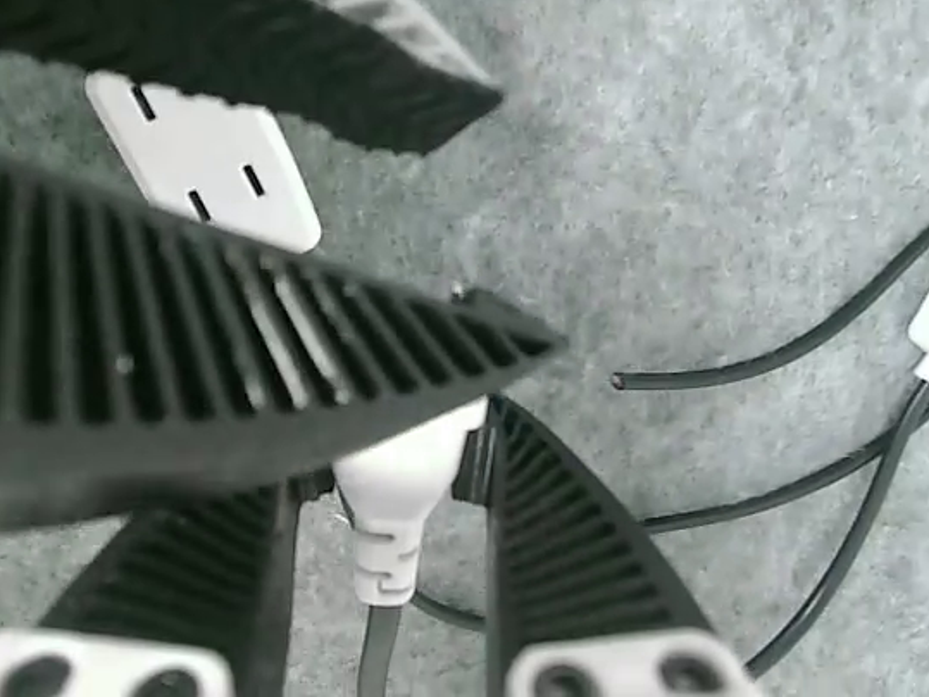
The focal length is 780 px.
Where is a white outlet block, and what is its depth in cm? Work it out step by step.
Position in the image: (211, 161)
Edge pixels: (102, 121), (306, 190)
Apparent size = √((306 − 102)² + (190 − 121)²) = 215 px
Real size ≈ 4.7 cm
Depth = focal length × real size ÷ apparent size = 780 × 4.7 ÷ 215 = 17.1 cm
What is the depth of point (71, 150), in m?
0.17
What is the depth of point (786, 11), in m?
0.20
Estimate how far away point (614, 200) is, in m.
0.20
